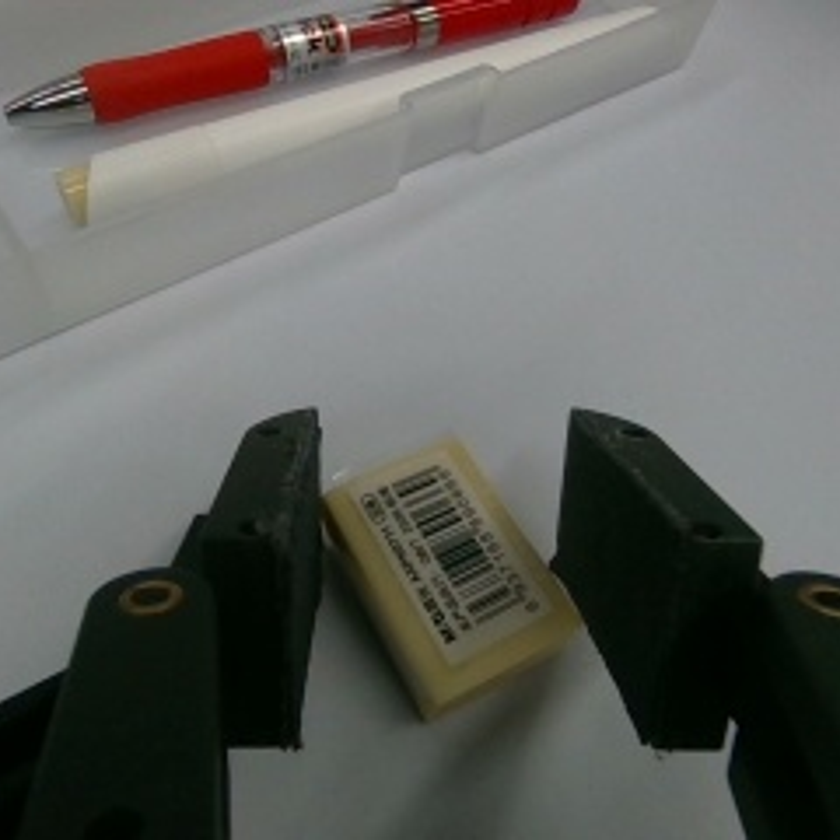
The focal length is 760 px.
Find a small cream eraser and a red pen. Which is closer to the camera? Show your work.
Small cream eraser: at (463, 596), depth ~ 9.9 cm
Red pen: at (124, 89), depth ~ 15.5 cm
Depths: 9.9 < 15.5
Closer to the camera: small cream eraser
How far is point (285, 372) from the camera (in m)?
0.133
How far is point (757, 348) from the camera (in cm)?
14.5
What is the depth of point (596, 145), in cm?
17.4
